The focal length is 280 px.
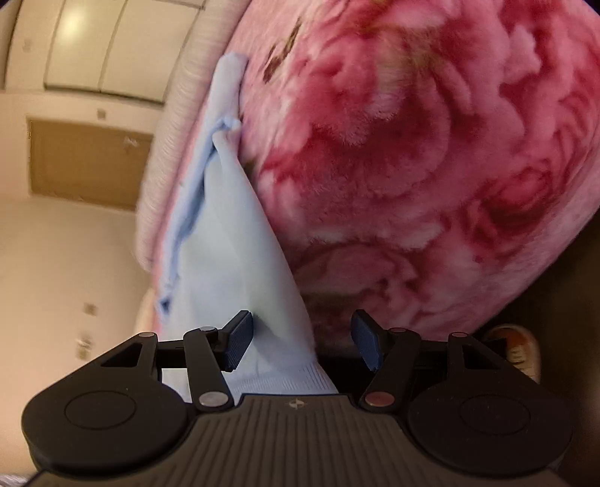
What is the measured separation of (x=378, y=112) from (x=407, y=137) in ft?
0.07

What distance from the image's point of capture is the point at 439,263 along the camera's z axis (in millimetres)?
184

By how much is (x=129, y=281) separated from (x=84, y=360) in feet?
2.51

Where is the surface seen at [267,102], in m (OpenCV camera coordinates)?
(-0.021, -0.103, 0.167)

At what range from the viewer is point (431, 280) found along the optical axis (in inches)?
7.72

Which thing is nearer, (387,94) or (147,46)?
(387,94)

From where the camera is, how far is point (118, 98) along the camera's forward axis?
1613 mm

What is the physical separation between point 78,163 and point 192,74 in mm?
2026

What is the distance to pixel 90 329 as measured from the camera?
4.997 ft

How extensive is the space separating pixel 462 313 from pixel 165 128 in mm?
1120

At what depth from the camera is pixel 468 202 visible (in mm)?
147

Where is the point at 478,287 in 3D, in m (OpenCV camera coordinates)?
(0.156, 0.027, 0.207)

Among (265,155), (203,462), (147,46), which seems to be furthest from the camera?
(147,46)

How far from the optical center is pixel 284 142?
0.14 m

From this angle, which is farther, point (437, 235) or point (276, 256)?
point (437, 235)

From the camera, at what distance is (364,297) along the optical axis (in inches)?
8.39

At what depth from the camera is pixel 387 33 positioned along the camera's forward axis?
8.3cm

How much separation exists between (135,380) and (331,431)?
0.05m

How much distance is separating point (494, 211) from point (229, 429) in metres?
0.19

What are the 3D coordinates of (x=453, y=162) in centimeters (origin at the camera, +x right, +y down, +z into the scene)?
(8.5, -5.1, 13.0)

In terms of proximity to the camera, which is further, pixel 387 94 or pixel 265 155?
pixel 265 155

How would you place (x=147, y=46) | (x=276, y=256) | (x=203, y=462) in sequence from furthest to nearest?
(x=147, y=46) → (x=276, y=256) → (x=203, y=462)

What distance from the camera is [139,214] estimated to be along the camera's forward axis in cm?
122.1
